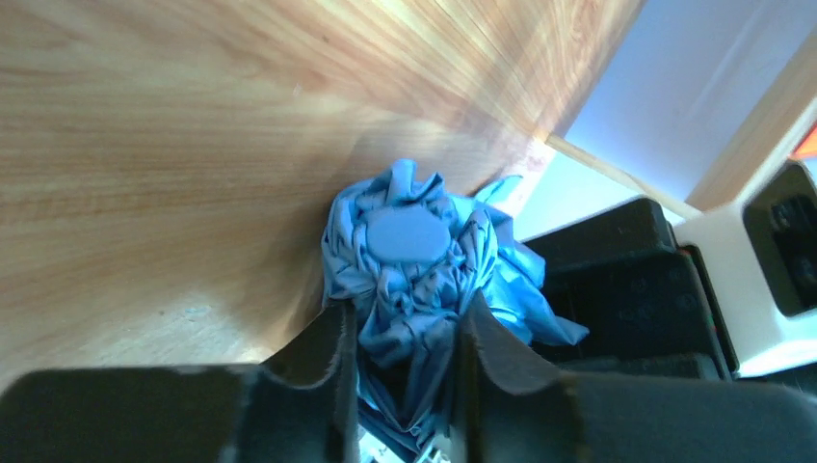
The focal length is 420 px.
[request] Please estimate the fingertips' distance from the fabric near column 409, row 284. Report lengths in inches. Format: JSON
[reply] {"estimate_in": 1.4}
